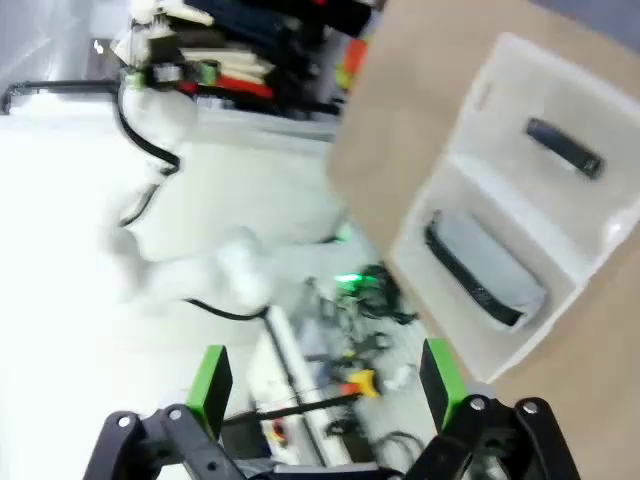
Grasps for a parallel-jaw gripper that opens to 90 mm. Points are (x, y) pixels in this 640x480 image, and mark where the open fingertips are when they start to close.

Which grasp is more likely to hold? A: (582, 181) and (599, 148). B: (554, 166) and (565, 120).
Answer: B

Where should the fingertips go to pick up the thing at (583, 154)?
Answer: [[559, 163], [575, 132]]

